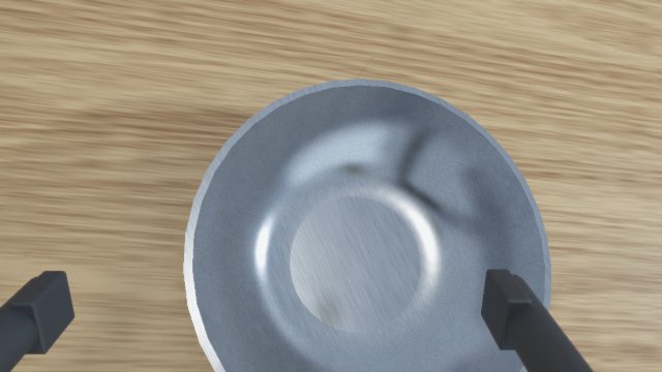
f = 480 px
sideways offset of the point at (181, 243) from fingertips:
Left 5.2 centimeters
TCP correction for the point at (513, 14):
Right 12.6 centimeters, then up 6.4 centimeters
lateral correction for the bowl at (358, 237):
Right
L/R of the point at (320, 240) w.r.t. gripper:
Right
